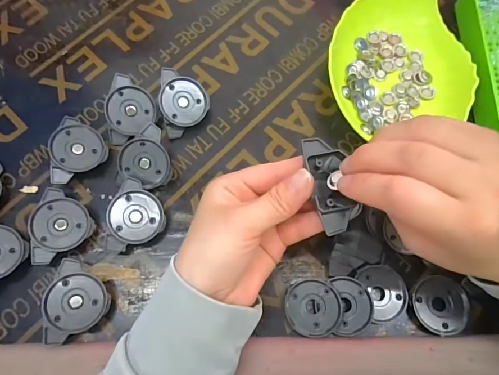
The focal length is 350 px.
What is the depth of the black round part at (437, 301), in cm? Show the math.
Endpoints: (440, 275), (440, 335)
Physical span: about 4.7 cm
Span in the image = 335 - 275 = 60 px
Distance from the camera = focal length * physical span / span in the image = 350 * 4.7 / 60 = 27.4 cm
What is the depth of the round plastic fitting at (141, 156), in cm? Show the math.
Endpoints: (149, 124), (149, 189)
Physical span: about 5.6 cm
Span in the image = 189 - 124 = 65 px
Distance from the camera = focal length * physical span / span in the image = 350 * 5.6 / 65 = 30.2 cm
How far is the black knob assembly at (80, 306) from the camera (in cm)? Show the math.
Endpoints: (63, 258), (62, 343)
Physical span: about 6.4 cm
Span in the image = sqrt((63 - 62)^2 + (343 - 258)^2) = 85 px
Distance from the camera = focal length * physical span / span in the image = 350 * 6.4 / 85 = 26.4 cm
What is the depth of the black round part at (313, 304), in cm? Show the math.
Endpoints: (313, 279), (313, 337)
Physical span: about 4.4 cm
Span in the image = 337 - 279 = 58 px
Distance from the camera = focal length * physical span / span in the image = 350 * 4.4 / 58 = 26.6 cm
